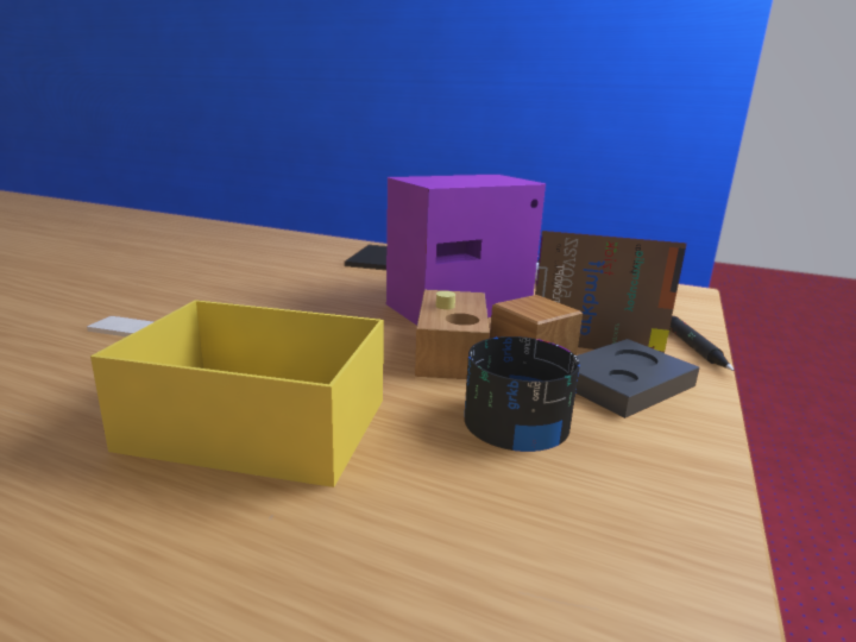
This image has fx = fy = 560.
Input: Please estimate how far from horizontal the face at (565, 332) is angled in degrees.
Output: 90
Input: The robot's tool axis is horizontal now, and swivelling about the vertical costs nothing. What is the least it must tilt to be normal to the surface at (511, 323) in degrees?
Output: 0
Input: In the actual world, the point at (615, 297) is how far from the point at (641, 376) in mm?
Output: 74
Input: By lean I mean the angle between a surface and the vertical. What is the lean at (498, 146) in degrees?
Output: 0
